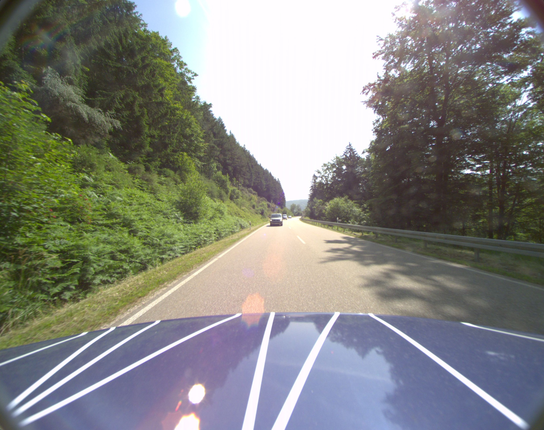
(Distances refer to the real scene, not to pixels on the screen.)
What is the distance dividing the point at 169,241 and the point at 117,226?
1.98 metres

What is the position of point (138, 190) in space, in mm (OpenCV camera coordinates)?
(-9753, -1952, 13841)

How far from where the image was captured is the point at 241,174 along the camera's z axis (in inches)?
3094

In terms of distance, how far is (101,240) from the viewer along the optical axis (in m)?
5.88

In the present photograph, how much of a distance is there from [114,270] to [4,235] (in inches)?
81.6

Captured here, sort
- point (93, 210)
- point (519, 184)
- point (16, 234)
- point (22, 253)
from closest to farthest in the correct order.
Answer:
1. point (22, 253)
2. point (16, 234)
3. point (93, 210)
4. point (519, 184)

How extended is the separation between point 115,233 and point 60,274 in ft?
9.50

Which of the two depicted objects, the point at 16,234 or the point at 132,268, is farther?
the point at 132,268

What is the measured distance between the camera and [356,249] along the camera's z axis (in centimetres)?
906

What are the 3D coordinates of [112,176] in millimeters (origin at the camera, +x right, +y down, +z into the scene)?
(-8357, -2120, 9962)

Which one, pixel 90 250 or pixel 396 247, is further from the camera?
pixel 396 247

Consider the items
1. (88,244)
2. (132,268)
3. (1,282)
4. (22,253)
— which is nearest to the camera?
(1,282)

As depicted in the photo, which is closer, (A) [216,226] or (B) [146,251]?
(B) [146,251]

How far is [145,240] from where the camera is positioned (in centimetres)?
837

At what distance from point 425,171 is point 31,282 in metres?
31.0

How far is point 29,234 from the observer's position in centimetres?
440

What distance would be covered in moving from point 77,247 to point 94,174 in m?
5.82

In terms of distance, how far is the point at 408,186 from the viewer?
87.3 ft

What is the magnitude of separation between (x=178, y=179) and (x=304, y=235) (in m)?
14.8

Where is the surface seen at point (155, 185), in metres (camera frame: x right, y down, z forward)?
(-9.33, -2.48, 15.19)

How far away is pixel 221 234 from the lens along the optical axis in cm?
1535

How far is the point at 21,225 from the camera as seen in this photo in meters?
3.64

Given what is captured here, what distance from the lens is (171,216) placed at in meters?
12.5
